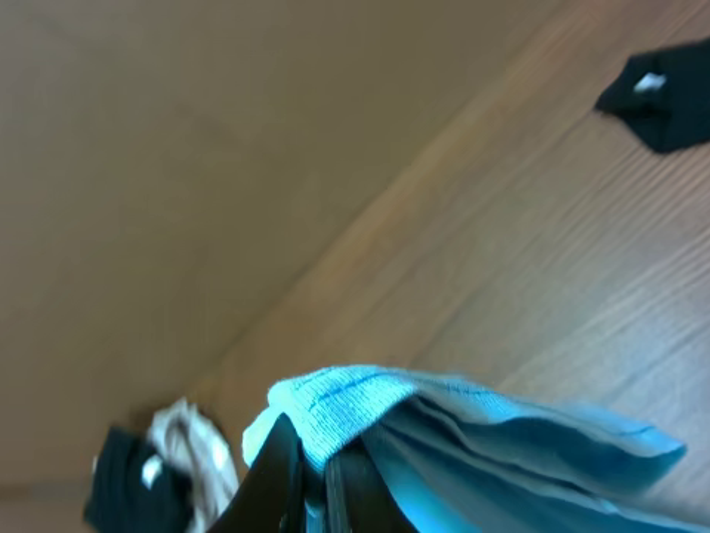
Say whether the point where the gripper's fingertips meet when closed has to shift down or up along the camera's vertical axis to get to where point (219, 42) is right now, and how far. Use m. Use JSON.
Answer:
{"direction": "up", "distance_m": 0.289}

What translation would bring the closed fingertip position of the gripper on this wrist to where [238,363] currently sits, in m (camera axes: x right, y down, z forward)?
(-0.212, 0.149, 0.800)

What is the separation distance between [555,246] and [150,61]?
51.7 cm

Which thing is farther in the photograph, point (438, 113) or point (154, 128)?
point (438, 113)

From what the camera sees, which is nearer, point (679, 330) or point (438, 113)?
point (679, 330)

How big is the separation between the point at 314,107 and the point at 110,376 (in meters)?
0.587

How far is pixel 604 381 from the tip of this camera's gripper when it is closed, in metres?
0.515

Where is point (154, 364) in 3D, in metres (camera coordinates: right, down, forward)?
(-0.370, 0.181, 0.854)

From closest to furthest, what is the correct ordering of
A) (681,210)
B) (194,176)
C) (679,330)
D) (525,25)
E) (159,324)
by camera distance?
1. (679,330)
2. (681,210)
3. (194,176)
4. (525,25)
5. (159,324)

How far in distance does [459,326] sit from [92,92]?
0.522m

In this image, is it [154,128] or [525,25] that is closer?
[154,128]

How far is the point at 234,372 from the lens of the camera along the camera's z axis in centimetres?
89.6

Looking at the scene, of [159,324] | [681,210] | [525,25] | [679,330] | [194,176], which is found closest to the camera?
[679,330]

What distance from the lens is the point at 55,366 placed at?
29.17 inches

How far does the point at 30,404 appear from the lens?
30.51 inches

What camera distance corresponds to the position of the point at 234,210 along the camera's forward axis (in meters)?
0.700

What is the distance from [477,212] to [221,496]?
0.611 metres

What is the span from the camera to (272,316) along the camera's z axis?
87.9 centimetres

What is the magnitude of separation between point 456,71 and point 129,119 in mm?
460

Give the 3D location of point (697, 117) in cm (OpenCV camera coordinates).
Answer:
(35.9, -15.7, 53.6)

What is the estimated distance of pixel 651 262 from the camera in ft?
1.756

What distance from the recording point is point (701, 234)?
516 millimetres

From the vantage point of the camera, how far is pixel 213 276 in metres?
0.770

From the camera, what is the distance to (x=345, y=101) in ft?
2.175

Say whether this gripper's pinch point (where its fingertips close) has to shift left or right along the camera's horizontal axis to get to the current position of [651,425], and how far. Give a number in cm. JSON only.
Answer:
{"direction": "right", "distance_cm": 29.4}

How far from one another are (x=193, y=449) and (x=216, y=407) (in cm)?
8.4

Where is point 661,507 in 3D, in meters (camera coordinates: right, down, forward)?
(0.280, 0.220, 0.464)
